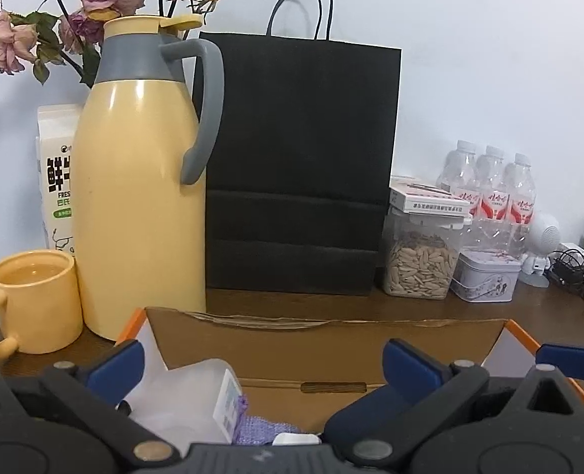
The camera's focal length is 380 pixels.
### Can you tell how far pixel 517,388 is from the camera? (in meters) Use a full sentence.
Pixel 517,388 lies at roughly 0.075 m from the camera.

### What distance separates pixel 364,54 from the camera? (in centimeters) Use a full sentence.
From the viewpoint of this photo, pixel 364,54 is 41.2 cm away.

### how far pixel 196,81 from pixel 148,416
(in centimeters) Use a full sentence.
distance from pixel 196,81 to pixel 148,416 is roughly 37.5 cm

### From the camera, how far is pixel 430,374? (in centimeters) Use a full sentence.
Pixel 430,374 has a depth from the camera of 10.2 cm.

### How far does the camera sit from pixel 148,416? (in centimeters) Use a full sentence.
Measured from the camera, pixel 148,416 is 18.9 cm away.

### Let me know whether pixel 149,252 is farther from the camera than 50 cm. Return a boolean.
False

